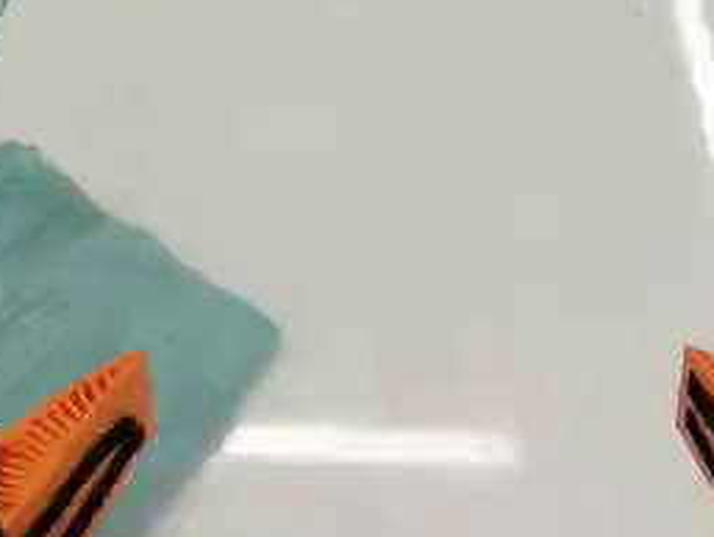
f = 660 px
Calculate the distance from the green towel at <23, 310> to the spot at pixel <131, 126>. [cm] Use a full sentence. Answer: As the crow flies, the green towel at <23, 310> to the spot at pixel <131, 126> is 13.3 centimeters.
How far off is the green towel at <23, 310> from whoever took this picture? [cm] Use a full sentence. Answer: The estimated depth of the green towel at <23, 310> from the camera is 29.6 centimeters.
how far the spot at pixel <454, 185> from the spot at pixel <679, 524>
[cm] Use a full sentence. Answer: The spot at pixel <454, 185> and the spot at pixel <679, 524> are 18.9 centimeters apart.
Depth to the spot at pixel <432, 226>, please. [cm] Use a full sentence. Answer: The spot at pixel <432, 226> has a depth from the camera of 34.0 centimeters.
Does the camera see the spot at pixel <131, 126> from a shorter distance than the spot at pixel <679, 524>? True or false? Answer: False
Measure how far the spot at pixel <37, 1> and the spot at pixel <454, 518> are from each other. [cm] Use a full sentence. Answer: The distance of the spot at pixel <37, 1> from the spot at pixel <454, 518> is about 42.6 centimeters.
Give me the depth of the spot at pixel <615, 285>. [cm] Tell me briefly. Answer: The spot at pixel <615, 285> sits 31.6 centimeters from the camera.
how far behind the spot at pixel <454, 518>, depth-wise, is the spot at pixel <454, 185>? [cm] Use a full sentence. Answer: The difference in camera distance, the spot at pixel <454, 185> minus the spot at pixel <454, 518>, is 8.2 centimeters.
